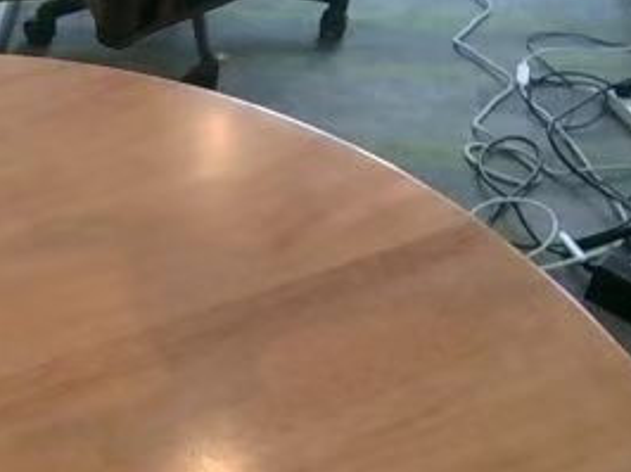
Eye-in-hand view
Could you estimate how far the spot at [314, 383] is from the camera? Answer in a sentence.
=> Measured from the camera, the spot at [314, 383] is 0.325 m away.
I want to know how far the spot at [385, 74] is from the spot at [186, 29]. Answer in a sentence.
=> As the crow flies, the spot at [385, 74] to the spot at [186, 29] is 0.402 m.
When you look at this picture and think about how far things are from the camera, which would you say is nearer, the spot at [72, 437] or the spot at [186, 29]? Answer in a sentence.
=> From the camera's viewpoint, the closer of the spot at [72, 437] and the spot at [186, 29] is the spot at [72, 437].
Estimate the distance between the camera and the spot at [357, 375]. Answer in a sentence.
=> Relative to the camera, the spot at [357, 375] sits at a depth of 0.330 m.
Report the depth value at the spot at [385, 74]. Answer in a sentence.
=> The estimated depth of the spot at [385, 74] from the camera is 1.849 m.
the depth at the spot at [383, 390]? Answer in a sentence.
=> The camera sees the spot at [383, 390] at a depth of 0.327 m.
